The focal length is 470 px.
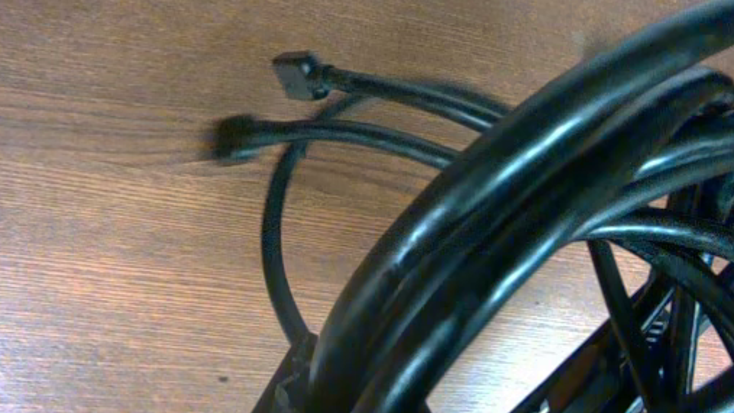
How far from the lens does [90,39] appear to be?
0.26 metres

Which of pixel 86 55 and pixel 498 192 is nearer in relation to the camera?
pixel 498 192

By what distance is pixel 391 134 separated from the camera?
0.953 ft

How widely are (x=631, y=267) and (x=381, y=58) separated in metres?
0.22

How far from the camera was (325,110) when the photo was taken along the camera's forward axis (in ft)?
0.93

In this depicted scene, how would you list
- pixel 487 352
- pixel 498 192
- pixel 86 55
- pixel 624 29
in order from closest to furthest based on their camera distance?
pixel 498 192, pixel 86 55, pixel 487 352, pixel 624 29

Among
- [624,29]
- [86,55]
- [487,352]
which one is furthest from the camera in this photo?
[624,29]

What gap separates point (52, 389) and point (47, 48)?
7.39 inches

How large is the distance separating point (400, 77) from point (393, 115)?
0.080 feet

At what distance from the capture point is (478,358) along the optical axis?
305 mm

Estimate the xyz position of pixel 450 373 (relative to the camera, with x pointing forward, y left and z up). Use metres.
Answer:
(0.301, -0.053, -0.105)

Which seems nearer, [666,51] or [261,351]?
[666,51]

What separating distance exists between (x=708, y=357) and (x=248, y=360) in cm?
31.9

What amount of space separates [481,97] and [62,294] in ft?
0.90

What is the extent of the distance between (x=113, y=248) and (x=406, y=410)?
0.804 ft

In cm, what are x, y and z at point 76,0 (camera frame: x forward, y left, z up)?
(25.4, 16.4, 11.6)

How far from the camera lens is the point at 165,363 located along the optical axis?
0.27 m

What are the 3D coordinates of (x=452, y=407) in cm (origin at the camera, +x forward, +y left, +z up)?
(30.2, -5.4, -12.7)

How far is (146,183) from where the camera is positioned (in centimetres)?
26.3

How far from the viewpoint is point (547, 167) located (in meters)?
0.06

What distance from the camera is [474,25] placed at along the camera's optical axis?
11.99 inches

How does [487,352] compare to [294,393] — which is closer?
[294,393]

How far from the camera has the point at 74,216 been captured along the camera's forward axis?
255 millimetres
